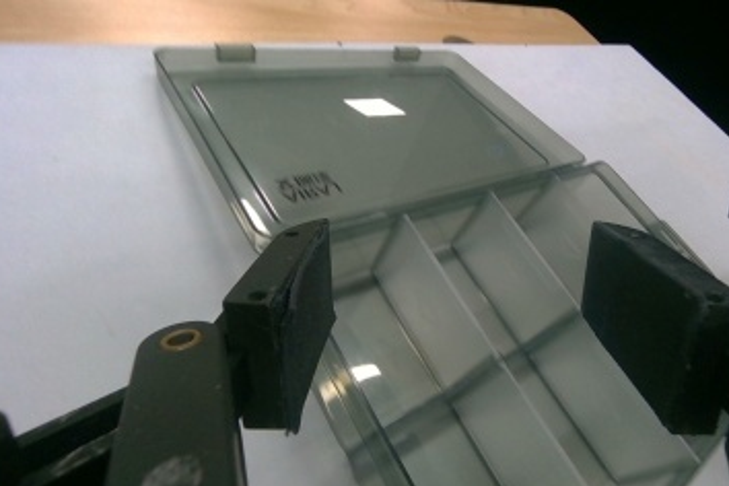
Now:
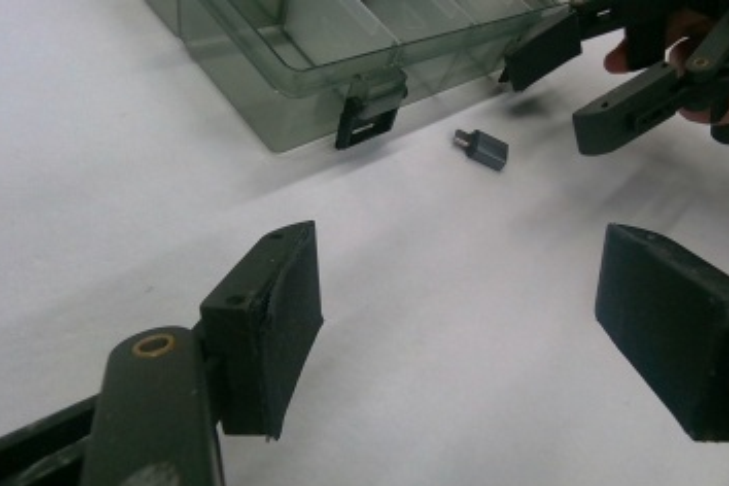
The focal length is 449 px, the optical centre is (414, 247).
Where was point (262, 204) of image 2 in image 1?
out of view
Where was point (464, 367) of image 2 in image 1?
out of view
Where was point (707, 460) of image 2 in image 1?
out of view
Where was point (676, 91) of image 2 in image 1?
moved
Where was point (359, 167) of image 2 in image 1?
out of view
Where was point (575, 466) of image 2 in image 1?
out of view
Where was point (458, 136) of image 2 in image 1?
out of view
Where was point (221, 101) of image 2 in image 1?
out of view
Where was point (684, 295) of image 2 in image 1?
on the gripper
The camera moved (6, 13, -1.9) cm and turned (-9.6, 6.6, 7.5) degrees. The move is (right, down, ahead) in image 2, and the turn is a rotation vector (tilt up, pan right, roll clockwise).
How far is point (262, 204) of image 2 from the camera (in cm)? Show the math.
Same point in image 1: out of view, so can't triangulate
Depth: about 15.8 cm
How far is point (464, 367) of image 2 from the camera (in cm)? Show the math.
Same point in image 1: out of view, so can't triangulate
Depth: about 15.7 cm
